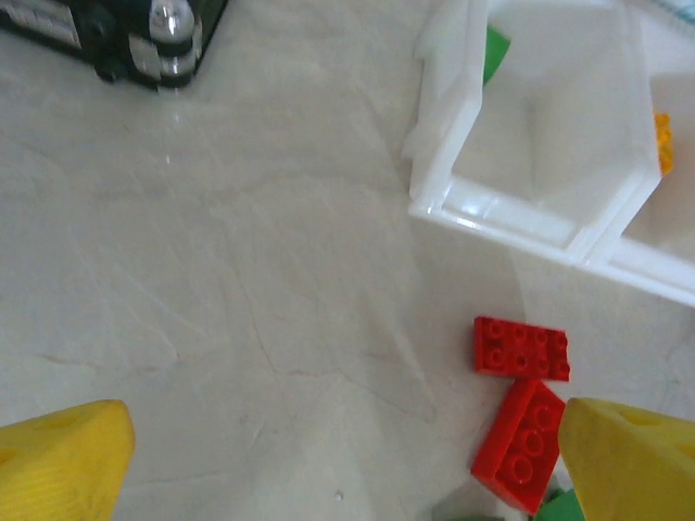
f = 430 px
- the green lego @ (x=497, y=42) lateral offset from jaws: Right 11 cm
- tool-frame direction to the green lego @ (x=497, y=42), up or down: Up
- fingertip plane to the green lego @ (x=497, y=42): 28 cm
